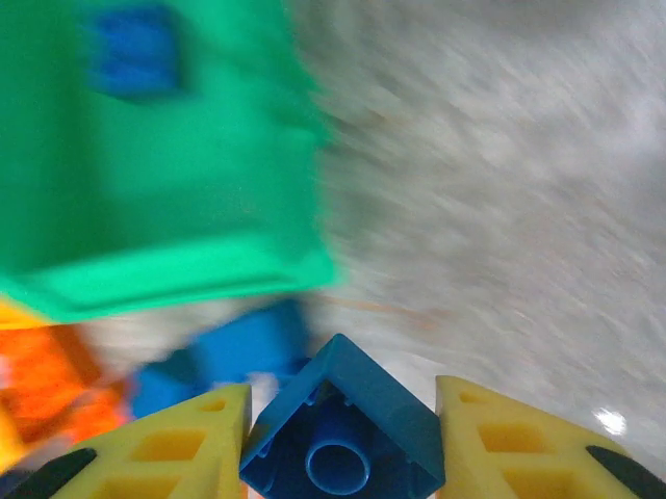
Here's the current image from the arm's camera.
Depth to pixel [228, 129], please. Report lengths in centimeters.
16.8 centimeters
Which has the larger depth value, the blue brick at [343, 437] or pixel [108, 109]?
Pixel [108, 109]
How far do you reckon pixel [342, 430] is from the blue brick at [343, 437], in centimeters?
0.2 centimeters
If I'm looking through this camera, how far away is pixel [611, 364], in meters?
0.141 meters
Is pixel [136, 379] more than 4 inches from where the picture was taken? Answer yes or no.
Yes
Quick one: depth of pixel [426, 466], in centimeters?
7.4 centimeters
